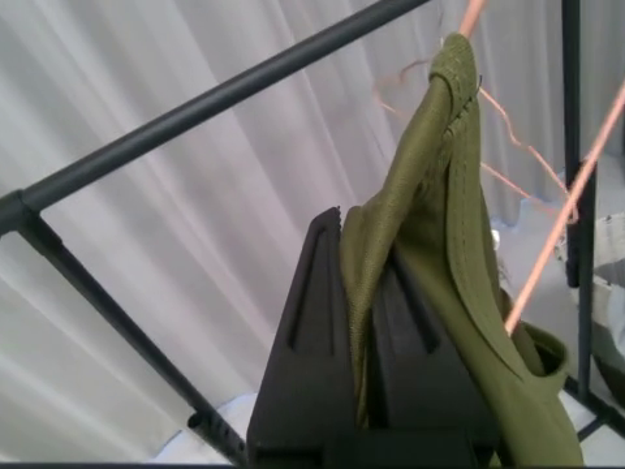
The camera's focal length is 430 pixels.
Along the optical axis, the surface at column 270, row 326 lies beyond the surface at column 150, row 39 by 0.45m.
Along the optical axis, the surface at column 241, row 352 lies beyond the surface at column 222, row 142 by 0.29m.
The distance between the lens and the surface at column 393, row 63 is 1.21m.
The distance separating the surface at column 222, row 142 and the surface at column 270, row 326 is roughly 0.61m.
